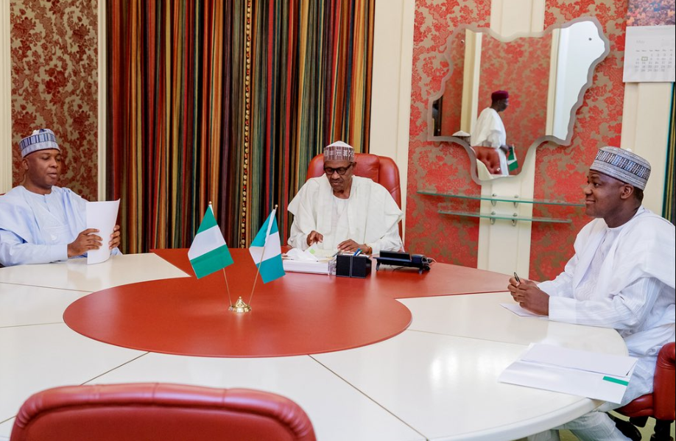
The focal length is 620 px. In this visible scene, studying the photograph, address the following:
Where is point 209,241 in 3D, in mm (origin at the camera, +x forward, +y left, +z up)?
(1830, 379, -63)

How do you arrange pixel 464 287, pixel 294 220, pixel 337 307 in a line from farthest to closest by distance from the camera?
pixel 294 220, pixel 464 287, pixel 337 307

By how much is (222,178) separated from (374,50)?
4.75 ft

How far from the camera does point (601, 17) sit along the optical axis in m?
3.85

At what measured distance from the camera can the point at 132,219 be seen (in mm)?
4789

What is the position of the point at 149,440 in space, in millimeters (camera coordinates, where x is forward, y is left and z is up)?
(749, 227, -266)

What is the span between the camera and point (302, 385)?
1297 mm

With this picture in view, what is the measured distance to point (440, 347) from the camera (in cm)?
159

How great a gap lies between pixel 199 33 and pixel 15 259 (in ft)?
8.38

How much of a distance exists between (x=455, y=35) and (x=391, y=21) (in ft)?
1.57

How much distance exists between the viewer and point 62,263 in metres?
2.58

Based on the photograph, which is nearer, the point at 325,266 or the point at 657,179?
the point at 325,266

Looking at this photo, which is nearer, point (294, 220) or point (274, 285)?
point (274, 285)

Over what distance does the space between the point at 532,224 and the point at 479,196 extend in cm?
39

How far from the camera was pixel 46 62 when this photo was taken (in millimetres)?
3875

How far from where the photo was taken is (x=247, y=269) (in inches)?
103

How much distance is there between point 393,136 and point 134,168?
78.0 inches

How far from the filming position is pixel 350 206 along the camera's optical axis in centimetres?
350

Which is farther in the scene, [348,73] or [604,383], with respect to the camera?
[348,73]

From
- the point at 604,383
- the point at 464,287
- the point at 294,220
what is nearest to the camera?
the point at 604,383

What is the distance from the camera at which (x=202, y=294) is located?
6.83ft

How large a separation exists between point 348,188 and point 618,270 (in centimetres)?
182

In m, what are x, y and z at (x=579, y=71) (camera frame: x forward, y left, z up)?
(3.86, -1.50, 0.92)
